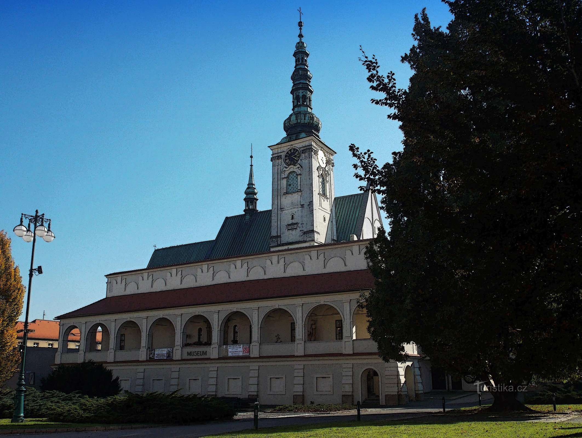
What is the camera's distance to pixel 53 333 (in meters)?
73.6

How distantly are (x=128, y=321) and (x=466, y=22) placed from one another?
36.3 metres

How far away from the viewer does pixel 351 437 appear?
14.1m

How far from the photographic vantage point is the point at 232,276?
4159cm

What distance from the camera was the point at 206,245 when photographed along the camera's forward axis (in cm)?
6619

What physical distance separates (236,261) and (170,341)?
985 cm

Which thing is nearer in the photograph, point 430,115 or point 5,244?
point 430,115

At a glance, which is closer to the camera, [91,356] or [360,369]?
[360,369]

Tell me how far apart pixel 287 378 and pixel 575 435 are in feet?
77.4

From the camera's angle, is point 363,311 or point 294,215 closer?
point 363,311

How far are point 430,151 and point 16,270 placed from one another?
135 ft

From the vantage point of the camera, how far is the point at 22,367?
73.2 feet

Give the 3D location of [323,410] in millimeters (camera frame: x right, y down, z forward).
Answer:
(1695, 10005, 26875)

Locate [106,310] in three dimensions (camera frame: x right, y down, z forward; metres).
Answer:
(-16.01, 7.89, 44.59)

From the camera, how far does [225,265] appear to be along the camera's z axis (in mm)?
42219

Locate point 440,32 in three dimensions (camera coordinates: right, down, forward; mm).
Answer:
(3672, -4594, 12648)

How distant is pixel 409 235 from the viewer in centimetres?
2236

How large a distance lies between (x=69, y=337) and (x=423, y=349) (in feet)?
219

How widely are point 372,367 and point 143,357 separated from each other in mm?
18973

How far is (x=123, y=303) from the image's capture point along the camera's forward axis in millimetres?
44906

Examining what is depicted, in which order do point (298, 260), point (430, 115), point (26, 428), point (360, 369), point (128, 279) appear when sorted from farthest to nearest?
point (128, 279)
point (298, 260)
point (360, 369)
point (26, 428)
point (430, 115)

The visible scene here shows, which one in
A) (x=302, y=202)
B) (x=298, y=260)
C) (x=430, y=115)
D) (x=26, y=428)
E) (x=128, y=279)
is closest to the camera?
(x=430, y=115)

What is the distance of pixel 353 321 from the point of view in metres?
32.8
